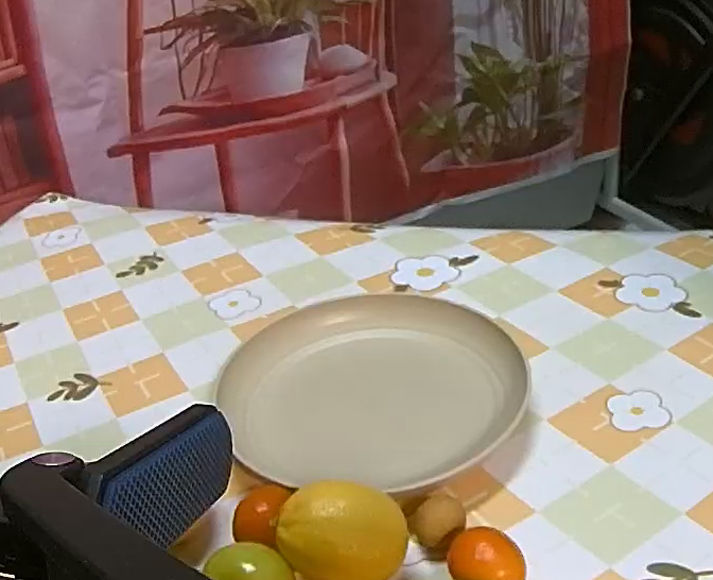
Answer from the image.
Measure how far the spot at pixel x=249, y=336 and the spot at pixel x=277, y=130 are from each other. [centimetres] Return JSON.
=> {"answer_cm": 64.2}
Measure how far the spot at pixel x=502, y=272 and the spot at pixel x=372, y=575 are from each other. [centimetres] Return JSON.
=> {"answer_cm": 32.9}
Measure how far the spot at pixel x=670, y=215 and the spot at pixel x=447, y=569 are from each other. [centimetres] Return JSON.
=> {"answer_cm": 135.6}
